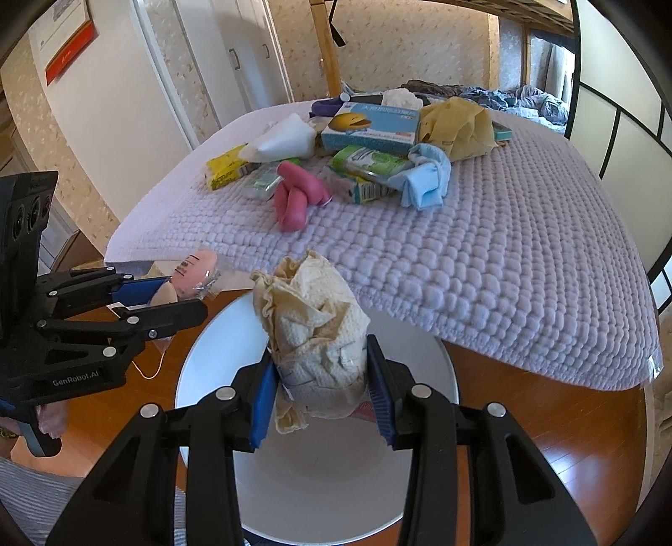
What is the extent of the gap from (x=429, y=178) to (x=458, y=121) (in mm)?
73

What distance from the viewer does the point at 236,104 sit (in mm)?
1018

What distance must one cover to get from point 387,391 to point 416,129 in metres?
0.25

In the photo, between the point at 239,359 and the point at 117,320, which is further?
the point at 239,359

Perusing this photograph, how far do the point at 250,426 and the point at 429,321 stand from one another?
134 mm

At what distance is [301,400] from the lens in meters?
0.10

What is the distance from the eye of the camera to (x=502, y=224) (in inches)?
7.05

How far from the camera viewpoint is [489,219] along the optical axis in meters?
0.18

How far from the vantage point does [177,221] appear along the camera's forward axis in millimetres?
271

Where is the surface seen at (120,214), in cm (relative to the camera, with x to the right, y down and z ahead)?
(-95.0, -32.1, 90.4)

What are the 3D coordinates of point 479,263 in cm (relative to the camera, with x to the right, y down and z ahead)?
(11.2, -1.5, 16.2)

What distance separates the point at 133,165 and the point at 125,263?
775 millimetres

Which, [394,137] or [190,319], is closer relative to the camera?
[190,319]

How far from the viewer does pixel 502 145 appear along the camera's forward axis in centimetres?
25.4

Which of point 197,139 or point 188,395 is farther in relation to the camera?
point 197,139

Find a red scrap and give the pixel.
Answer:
(364,410)

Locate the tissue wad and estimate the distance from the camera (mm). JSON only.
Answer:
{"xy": [317, 332], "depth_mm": 93}

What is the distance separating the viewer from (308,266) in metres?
0.10

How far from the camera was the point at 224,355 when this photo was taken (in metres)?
0.28
